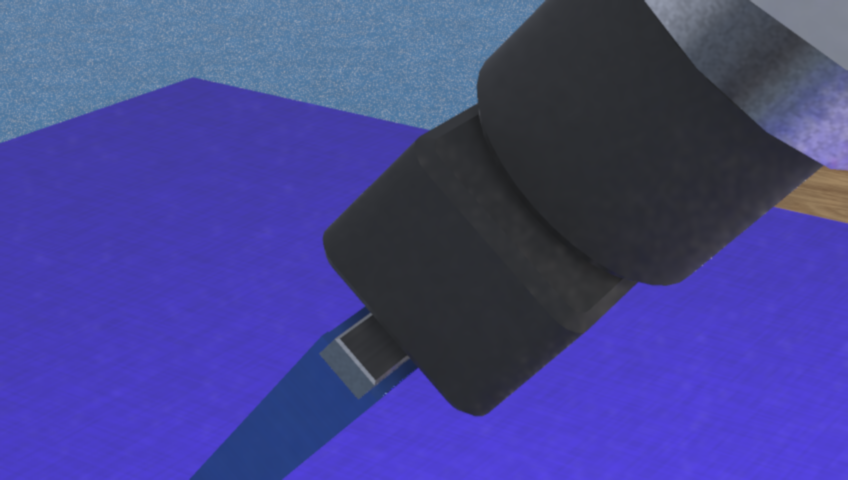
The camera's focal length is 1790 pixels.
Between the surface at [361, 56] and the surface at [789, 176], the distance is 4.581 m.
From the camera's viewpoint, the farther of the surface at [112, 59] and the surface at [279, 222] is the surface at [112, 59].
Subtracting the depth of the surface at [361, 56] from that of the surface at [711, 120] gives -4.562 m.
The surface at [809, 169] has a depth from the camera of 0.329 m.
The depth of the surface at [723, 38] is 0.300 m.
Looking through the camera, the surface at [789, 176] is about 0.327 m away.
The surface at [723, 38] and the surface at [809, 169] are 0.041 m apart.
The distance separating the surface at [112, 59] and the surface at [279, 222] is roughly 3.541 m.
